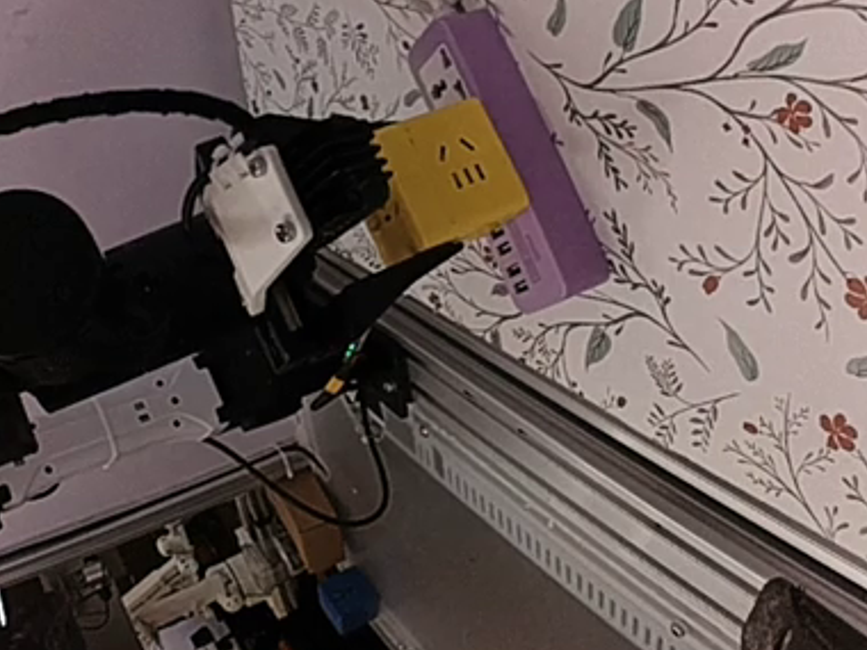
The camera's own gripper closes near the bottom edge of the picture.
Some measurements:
How far is the purple power strip in front of your fingers, counting only the gripper's forward direction? No need to be exact. Reply in plain English.
=> Measured along the approach axis, the fingertips are short of the purple power strip by 28 cm.
From the jaws, how far left or right is the purple power strip? No need to be exact. Reply in plain English.
=> Seen from the wrist camera, the purple power strip is offset from the fingertips by 7 cm to the right.
pointing line of jaws within 2 cm of the yellow plug
=> No.
find the forward offset of the yellow plug from the fingertips along the gripper's axis
No need to be exact. Reply in plain English.
=> In the pointing direction, the distance still to close between the jaws and the yellow plug is 27 cm.
